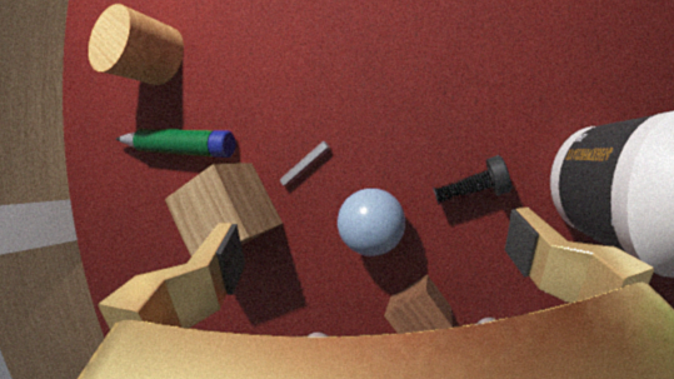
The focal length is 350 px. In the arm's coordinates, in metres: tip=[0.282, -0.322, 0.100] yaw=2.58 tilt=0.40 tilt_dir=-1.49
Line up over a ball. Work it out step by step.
Ball: at (372, 222)
Spot straight below the gripper: (399, 209)
Error right in the picture: about -0.014 m
Error up in the picture: about -0.004 m
Picture right, in the arm's axes = (cos(yaw), sin(yaw)) = (cos(2.58), sin(2.58)) = (-0.846, 0.533)
Picture up, in the arm's axes = (-sin(yaw), cos(yaw)) = (-0.533, -0.846)
Move = error right * picture right + error up * picture up = -0.014 * (-0.846, 0.533) + (-0.004) * (-0.533, -0.846) = (0.014, -0.004) m
Target = tip + move = (0.282, -0.322) + (0.014, -0.004) = (0.296, -0.326) m
Distance to move = sqrt(0.014^2 + (-0.004)^2) = 0.015 m
Lined up to begin with (within 0.02 m)? 0.015 < 0.02, so yes
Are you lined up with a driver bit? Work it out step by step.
Driver bit: at (305, 164)
Spot straight below the gripper: (399, 209)
Error right in the picture: about -0.062 m
Error up in the picture: about 0.027 m
Picture right, in the arm's axes = (cos(yaw), sin(yaw)) = (cos(2.58), sin(2.58)) = (-0.846, 0.533)
Picture up, in the arm's axes = (-sin(yaw), cos(yaw)) = (-0.533, -0.846)
Move = error right * picture right + error up * picture up = -0.062 * (-0.846, 0.533) + 0.027 * (-0.533, -0.846) = (0.038, -0.056) m
Target = tip + move = (0.282, -0.322) + (0.038, -0.056) = (0.320, -0.378) m
Distance to move = sqrt(0.038^2 + (-0.056)^2) = 0.068 m
Lined up (within 0.02 m)? 0.068 >= 0.02, so no
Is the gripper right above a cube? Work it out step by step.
Cube: at (223, 204)
Spot straight below the gripper: (399, 209)
Error right in the picture: about -0.099 m
Error up in the picture: about 0.006 m
Picture right, in the arm's axes = (cos(yaw), sin(yaw)) = (cos(2.58), sin(2.58)) = (-0.846, 0.533)
Picture up, in the arm's axes = (-sin(yaw), cos(yaw)) = (-0.533, -0.846)
Move = error right * picture right + error up * picture up = -0.099 * (-0.846, 0.533) + 0.006 * (-0.533, -0.846) = (0.081, -0.058) m
Target = tip + move = (0.282, -0.322) + (0.081, -0.058) = (0.363, -0.380) m
Distance to move = sqrt(0.081^2 + (-0.058)^2) = 0.100 m
Lined up (within 0.02 m)? 0.100 >= 0.02, so no
